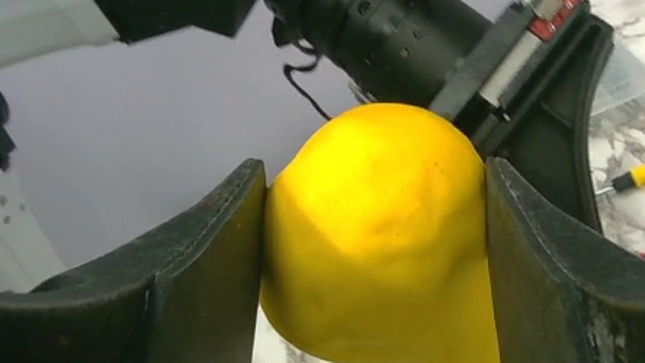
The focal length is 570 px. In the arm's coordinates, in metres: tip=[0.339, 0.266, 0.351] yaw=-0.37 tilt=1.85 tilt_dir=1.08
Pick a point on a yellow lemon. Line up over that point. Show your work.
Yellow lemon: at (376, 267)
Where the gripper would land: (381, 172)
Error right in the picture: about 0.002 m
Error up in the picture: about -0.035 m
Picture right, in the arm's axes = (cos(yaw), sin(yaw)) = (cos(-0.37), sin(-0.37)) = (0.932, -0.362)
Picture up, in the arm's axes = (-sin(yaw), cos(yaw)) = (0.362, 0.932)
Move = error right * picture right + error up * picture up = 0.002 * (0.932, -0.362) + (-0.035) * (0.362, 0.932) = (-0.011, -0.033) m
New position = tip + move = (0.339, 0.266) + (-0.011, -0.033) = (0.328, 0.233) m
Length of the move = sqrt((-0.011)^2 + (-0.033)^2) = 0.035 m
Lined up already (within 0.02 m)? 0.035 >= 0.02, so no
